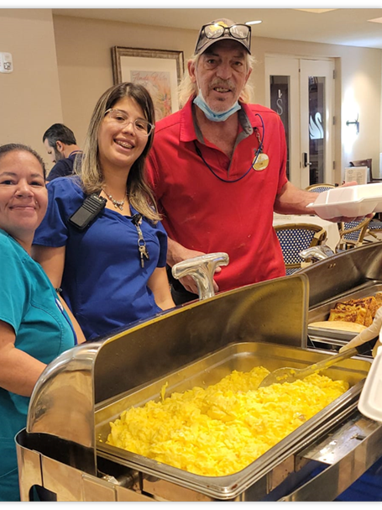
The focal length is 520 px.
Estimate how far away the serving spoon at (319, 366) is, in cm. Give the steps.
Opposite edges: (260, 383), (374, 346)
True size across the line of sight ≈ 28.5 cm
Size in pixels = √((374 − 260)² + (383 − 346)²) = 120 px
Depth = focal length × true size ÷ size in pixels = 520 × 28.5 ÷ 120 = 123.5 cm
